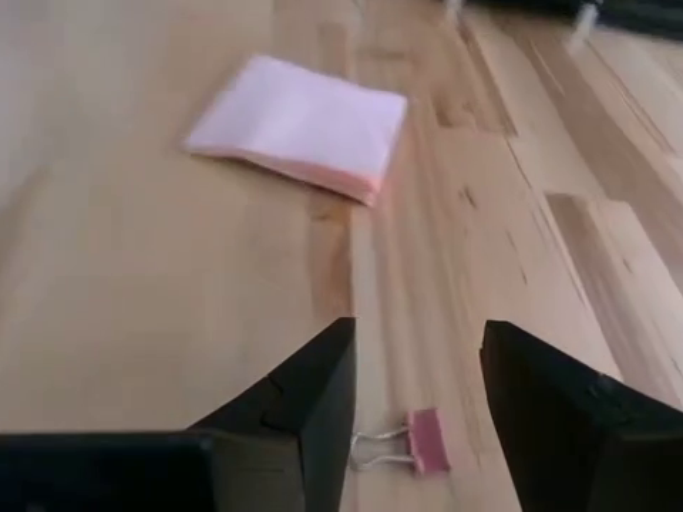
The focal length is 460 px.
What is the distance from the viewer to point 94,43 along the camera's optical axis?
0.22 m

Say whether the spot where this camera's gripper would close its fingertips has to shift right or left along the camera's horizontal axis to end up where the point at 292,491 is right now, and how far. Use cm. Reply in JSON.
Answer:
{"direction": "left", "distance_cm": 2.6}

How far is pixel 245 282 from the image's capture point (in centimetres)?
14.6

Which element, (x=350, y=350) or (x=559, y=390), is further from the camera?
(x=350, y=350)

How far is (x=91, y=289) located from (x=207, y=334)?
0.04 metres

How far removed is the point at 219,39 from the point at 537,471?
0.24 meters

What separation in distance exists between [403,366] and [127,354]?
75 millimetres

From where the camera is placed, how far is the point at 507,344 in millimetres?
85

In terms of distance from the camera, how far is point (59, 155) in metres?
0.17

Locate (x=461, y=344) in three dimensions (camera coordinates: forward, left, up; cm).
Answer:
(14.1, -3.8, -2.8)

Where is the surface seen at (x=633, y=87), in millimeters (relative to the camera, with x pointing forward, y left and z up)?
(292, -197, 114)

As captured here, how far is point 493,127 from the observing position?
23.0 cm

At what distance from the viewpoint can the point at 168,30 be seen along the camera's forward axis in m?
0.24

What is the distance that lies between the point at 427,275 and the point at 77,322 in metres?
0.10

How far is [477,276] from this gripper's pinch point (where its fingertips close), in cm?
6.1

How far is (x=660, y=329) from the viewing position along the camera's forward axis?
0.16 m

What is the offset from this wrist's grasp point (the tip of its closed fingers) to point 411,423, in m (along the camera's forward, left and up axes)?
(0.015, 0.001, -0.026)

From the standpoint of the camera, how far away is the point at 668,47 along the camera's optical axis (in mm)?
350

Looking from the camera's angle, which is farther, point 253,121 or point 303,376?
point 253,121

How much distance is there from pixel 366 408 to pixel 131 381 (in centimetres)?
6.0

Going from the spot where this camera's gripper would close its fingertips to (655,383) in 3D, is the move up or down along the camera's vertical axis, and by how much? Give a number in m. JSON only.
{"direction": "down", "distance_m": 0.023}

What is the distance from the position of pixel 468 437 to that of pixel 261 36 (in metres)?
0.23

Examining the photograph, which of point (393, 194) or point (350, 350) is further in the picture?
point (393, 194)

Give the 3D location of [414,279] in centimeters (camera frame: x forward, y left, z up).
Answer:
(15.6, -2.5, -0.8)

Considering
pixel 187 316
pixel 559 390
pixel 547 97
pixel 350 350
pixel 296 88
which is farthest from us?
pixel 547 97

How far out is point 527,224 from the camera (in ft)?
0.60

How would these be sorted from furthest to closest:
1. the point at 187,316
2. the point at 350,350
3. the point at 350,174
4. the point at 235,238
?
the point at 350,174 > the point at 235,238 > the point at 187,316 > the point at 350,350
